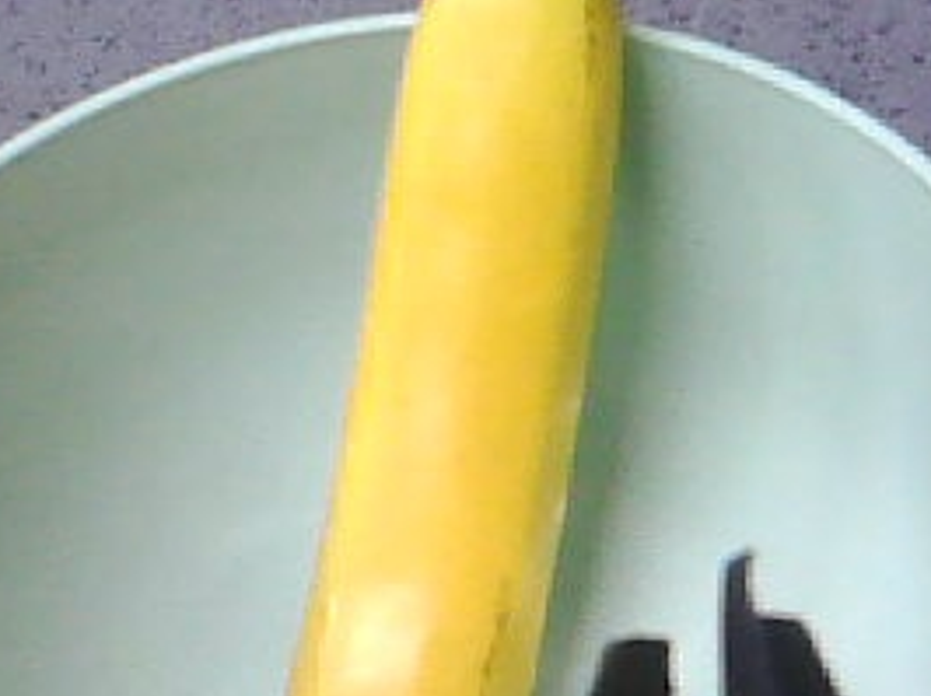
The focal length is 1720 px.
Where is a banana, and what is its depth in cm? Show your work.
Position in the image: (428, 603)
Edge pixels: (336, 463), (563, 505)
Apparent span = sqrt((563 - 336)^2 + (505 - 463)^2) = 231 px
True span: about 3.8 cm
Depth = focal length * true span / apparent span = 1720 * 3.8 / 231 = 28.3 cm
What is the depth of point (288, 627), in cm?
32.0
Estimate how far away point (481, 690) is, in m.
0.277
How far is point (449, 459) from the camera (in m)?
0.278
